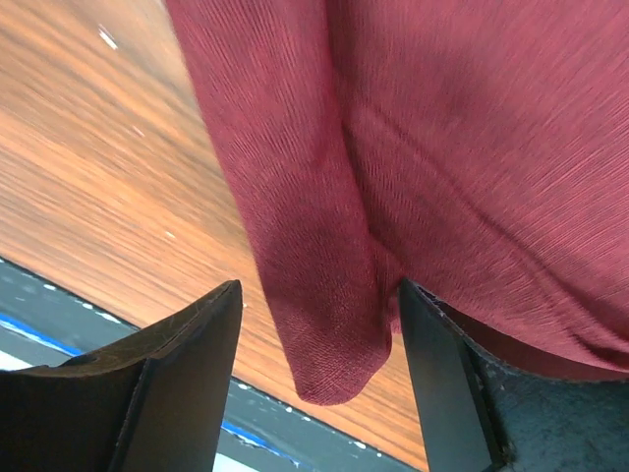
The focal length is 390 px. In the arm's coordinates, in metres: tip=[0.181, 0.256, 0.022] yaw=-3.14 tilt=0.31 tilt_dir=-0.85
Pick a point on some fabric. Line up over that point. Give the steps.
Fabric: at (435, 143)
Spot straight below the gripper: (318, 288)
Gap right in the picture ≈ 0.034 m
Gap up in the picture ≈ 0.057 m
Picture right, in the arm's axes = (cos(yaw), sin(yaw)) = (cos(-3.14), sin(-3.14)) = (-1.000, -0.002)
Picture up, in the arm's axes = (-sin(yaw), cos(yaw)) = (0.002, -1.000)
Move = gap right · picture right + gap up · picture up = 0.034 · (-1.000, -0.002) + 0.057 · (0.002, -1.000) = (-0.034, -0.057) m
Goal = tip + move = (0.181, 0.256) + (-0.034, -0.057) = (0.147, 0.199) m
Distance to move = √((-0.034)² + (-0.057)²) = 0.066 m
Already lined up (within 0.02 m)? 0.066 ≥ 0.02, so no
